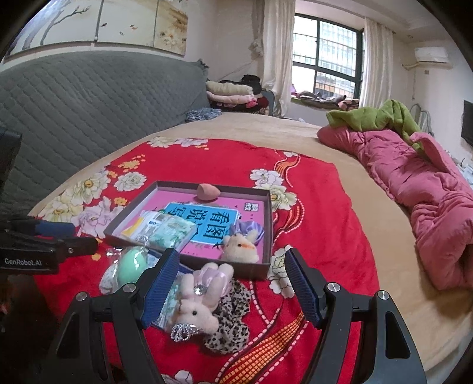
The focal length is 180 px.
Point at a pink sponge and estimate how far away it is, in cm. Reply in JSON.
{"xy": [208, 191], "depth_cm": 41.3}
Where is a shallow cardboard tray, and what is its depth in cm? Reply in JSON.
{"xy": [266, 233], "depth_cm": 33.3}
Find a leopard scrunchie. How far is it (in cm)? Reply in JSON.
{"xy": [233, 322], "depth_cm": 18.8}
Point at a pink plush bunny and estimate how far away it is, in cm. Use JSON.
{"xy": [196, 310], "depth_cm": 16.4}
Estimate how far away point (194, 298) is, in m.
0.18
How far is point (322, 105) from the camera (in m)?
2.32
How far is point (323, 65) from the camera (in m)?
2.40
